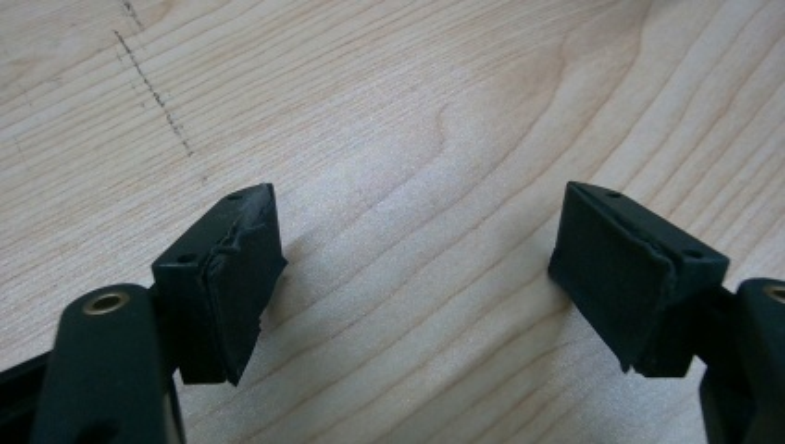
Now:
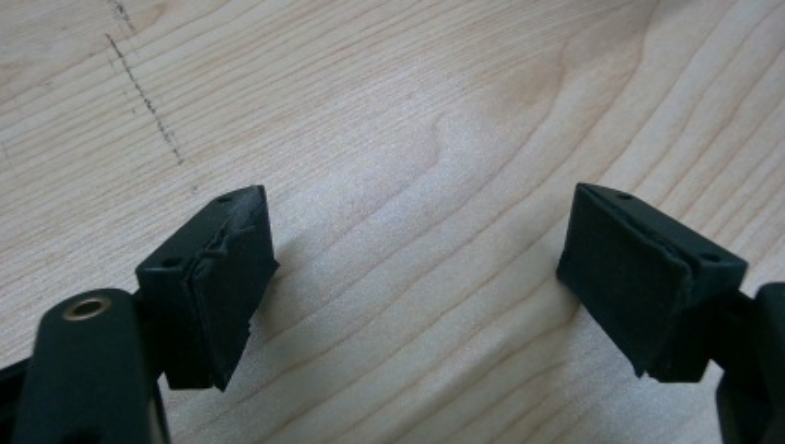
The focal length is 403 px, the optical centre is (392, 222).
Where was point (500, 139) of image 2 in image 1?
[503, 129]
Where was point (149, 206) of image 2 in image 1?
[159, 196]
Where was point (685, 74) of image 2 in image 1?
[682, 66]
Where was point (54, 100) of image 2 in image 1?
[64, 95]
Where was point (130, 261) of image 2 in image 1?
[142, 250]
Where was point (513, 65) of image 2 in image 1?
[514, 58]
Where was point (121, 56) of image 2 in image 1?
[129, 52]
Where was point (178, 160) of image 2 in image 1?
[188, 151]
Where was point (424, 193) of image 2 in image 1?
[430, 181]
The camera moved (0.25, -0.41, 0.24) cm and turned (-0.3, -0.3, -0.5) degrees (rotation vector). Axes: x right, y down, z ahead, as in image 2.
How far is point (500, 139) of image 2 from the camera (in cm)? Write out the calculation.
Match in image 1: (503, 129)
Lens distortion: small
Corrected for the turn = (503, 129) rotated by (0.3, 0.3, 0.5) degrees = (506, 128)
Parallax in y = 128 - 139 = -11 px
Pixels from centre = 128 - 222 = -94 px
Depth = (focal length · move down - pixels from centre · move ahead) / parallax = (403 · (-0.41) - (-94) · 0.24) / (-11) = (-165.23 - (-22.56)) / (-11) = -142.67 / (-11) = 13.0 cm
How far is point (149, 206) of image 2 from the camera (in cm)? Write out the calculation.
Match in image 1: (159, 196)
Lens distortion: small
Corrected for the turn = (159, 196) rotated by (0.3, 0.3, 0.5) degrees = (162, 192)
Parallax in y = 192 - 206 = -14 px
Pixels from centre = 192 - 222 = -30 px
Depth = (focal length · move down - pixels from centre · move ahead) / parallax = (403 · (-0.41) - (-30) · 0.24) / (-14) = (-165.23 - (-7.2)) / (-14) = -158.03 / (-14) = 11.3 cm
